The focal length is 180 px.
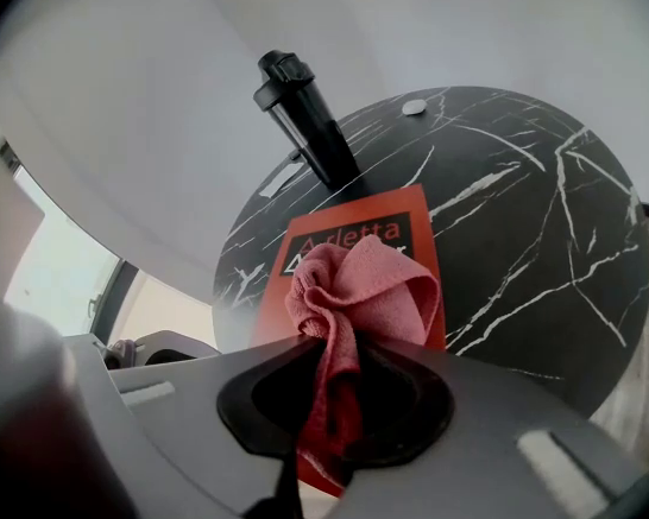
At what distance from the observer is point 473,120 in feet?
0.646

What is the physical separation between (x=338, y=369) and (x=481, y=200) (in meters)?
0.204

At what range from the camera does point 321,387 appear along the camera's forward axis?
0.297 feet

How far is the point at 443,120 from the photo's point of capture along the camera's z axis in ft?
0.779

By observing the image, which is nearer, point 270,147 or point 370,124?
point 370,124

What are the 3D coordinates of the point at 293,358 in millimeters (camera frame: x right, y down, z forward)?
(-15, 45, 78)

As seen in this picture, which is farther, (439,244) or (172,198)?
(172,198)

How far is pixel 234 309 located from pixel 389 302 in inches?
10.20

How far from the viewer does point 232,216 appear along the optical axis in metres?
0.678

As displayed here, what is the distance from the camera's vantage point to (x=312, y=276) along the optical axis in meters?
0.118

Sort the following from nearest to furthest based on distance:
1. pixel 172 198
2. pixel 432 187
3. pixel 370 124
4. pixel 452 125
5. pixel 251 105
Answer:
pixel 432 187, pixel 452 125, pixel 370 124, pixel 172 198, pixel 251 105

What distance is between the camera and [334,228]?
187 mm

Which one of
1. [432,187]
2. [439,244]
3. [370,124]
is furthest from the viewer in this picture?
[370,124]

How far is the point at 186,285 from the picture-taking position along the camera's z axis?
1.928 feet

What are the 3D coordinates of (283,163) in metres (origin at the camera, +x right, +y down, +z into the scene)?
(-0.143, -0.323, 0.555)

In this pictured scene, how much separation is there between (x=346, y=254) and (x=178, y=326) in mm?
1033

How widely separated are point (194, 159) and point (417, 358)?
804mm

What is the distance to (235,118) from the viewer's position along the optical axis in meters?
0.583

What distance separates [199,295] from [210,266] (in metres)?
0.121

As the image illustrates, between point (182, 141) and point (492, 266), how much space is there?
33.88 inches

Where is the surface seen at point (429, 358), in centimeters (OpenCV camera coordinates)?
(4.7, 4.6, 6.9)

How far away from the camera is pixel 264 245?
1.061ft
